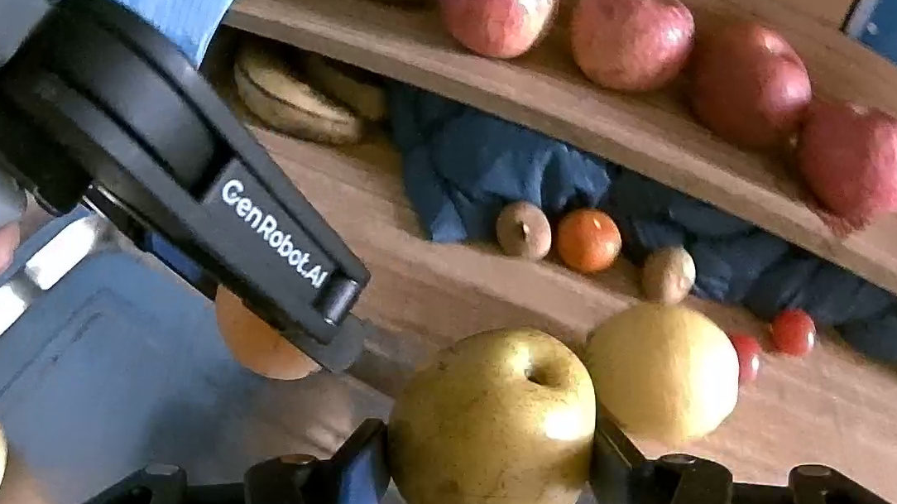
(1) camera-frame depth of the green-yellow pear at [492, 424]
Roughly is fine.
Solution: Its depth is about 12 centimeters.
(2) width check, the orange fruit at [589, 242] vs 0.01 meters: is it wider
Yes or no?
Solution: Yes
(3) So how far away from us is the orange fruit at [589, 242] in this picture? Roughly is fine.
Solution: Close to 31 centimeters.
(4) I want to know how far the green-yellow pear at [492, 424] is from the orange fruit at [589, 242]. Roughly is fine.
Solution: Best guess: 20 centimeters.
